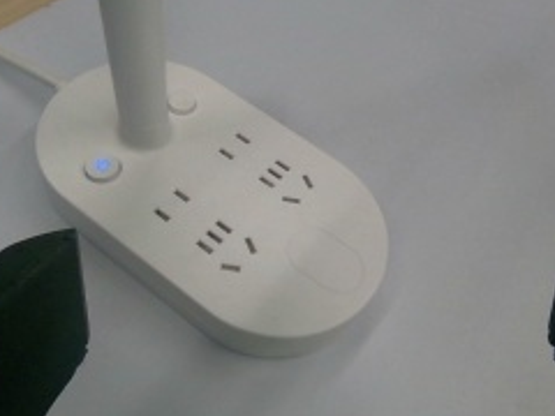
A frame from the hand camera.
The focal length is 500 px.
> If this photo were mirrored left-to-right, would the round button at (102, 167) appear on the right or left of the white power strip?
right
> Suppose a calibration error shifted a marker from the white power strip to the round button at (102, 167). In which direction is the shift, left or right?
left
